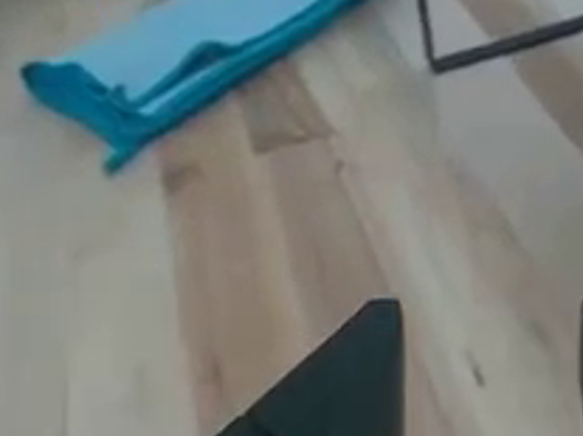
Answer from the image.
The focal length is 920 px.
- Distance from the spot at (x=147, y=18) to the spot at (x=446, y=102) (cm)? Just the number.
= 18.3
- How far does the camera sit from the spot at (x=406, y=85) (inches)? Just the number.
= 17.4
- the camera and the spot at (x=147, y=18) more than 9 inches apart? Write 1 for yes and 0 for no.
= 1
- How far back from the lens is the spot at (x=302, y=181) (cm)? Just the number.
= 40.1
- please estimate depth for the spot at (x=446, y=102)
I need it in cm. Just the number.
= 42.2
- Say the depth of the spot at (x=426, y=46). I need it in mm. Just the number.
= 444
